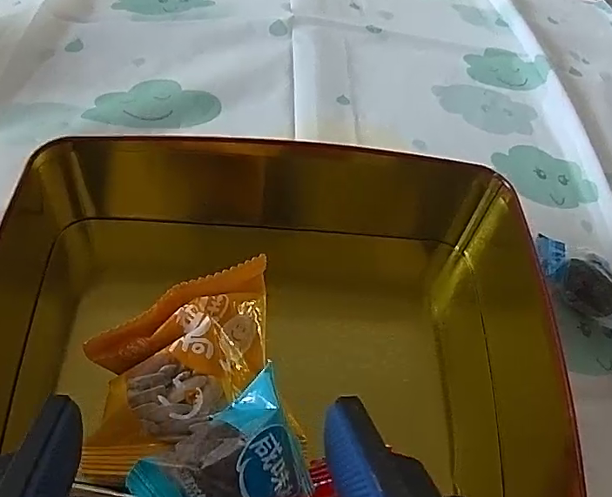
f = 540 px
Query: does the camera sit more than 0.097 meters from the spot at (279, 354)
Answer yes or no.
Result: yes
